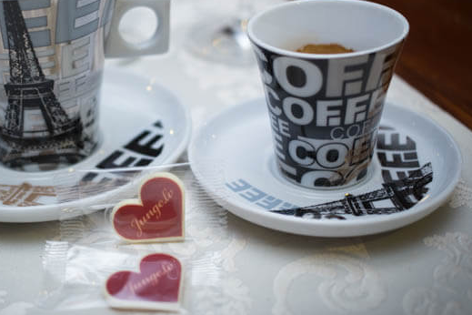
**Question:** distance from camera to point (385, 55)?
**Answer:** 14.2 in

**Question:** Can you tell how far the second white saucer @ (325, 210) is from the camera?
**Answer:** 14.7 in

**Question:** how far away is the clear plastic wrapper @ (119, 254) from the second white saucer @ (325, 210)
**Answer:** 3.5 in

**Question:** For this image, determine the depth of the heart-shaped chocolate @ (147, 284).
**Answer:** 13.8 in

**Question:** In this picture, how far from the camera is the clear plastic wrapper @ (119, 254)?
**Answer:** 14.3 in

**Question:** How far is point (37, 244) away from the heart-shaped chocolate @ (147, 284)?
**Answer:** 2.2 in

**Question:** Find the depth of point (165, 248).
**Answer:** 14.5 in

